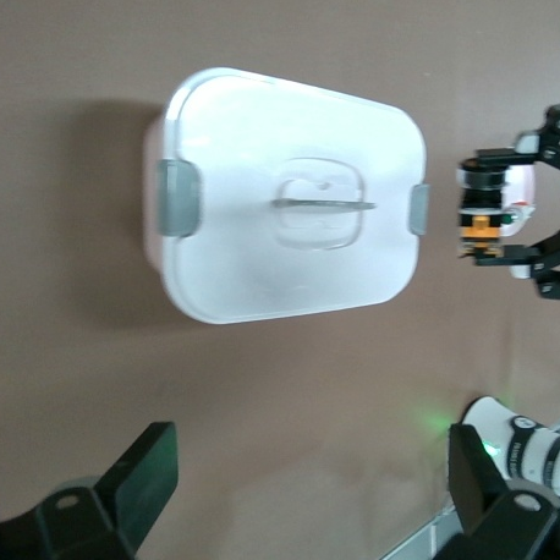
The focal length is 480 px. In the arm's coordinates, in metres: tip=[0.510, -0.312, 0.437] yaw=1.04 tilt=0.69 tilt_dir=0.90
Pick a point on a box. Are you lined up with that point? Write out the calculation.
Box: at (291, 267)
Spot straight below the gripper: (69, 277)
Gap right in the picture ≈ 0.183 m
Gap up in the picture ≈ 0.009 m
Picture right, in the arm's axes = (cos(yaw), sin(yaw)) = (cos(1.04), sin(1.04)) = (0.506, 0.862)
Picture up, in the arm's axes = (-sin(yaw), cos(yaw)) = (-0.862, 0.506)
Move = gap right · picture right + gap up · picture up = 0.183 · (0.506, 0.862) + 0.009 · (-0.862, 0.506) = (0.085, 0.162) m
Target = tip + move = (0.510, -0.312) + (0.085, 0.162) = (0.595, -0.150) m
Length of the move = √(0.085² + 0.162²) = 0.183 m
Lined up (within 0.02 m)? 0.183 ≥ 0.02, so no
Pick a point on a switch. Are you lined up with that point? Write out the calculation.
Switch: at (481, 212)
Spot straight below the gripper: (69, 277)
Gap right in the picture ≈ 0.215 m
Gap up in the picture ≈ 0.070 m
Picture right, in the arm's axes = (cos(yaw), sin(yaw)) = (cos(1.04), sin(1.04)) = (0.506, 0.862)
Picture up, in the arm's axes = (-sin(yaw), cos(yaw)) = (-0.862, 0.506)
Move = gap right · picture right + gap up · picture up = 0.215 · (0.506, 0.862) + 0.070 · (-0.862, 0.506) = (0.048, 0.221) m
Target = tip + move = (0.510, -0.312) + (0.048, 0.221) = (0.558, -0.091) m
Length of the move = √(0.048² + 0.221²) = 0.226 m
Lined up (within 0.02 m)? 0.226 ≥ 0.02, so no
